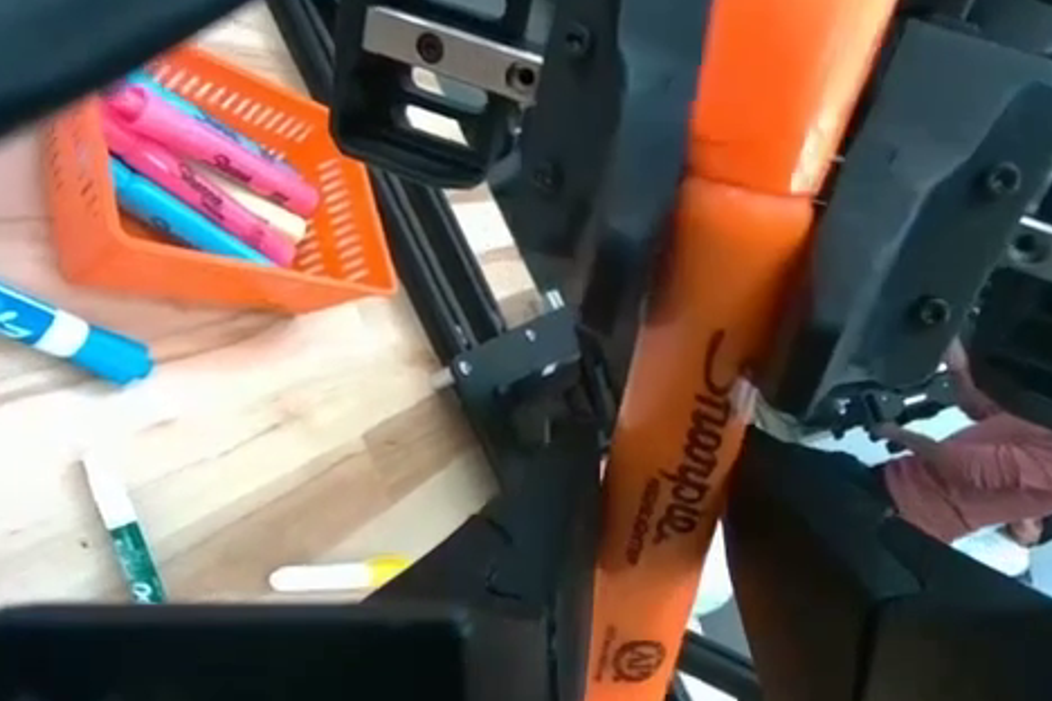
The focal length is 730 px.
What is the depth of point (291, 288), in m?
0.348
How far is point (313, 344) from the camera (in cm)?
40.0
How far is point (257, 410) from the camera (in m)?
0.352
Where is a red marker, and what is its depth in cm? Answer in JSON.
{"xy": [147, 113], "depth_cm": 30.6}
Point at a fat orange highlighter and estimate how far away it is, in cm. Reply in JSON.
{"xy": [801, 12], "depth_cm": 7.5}
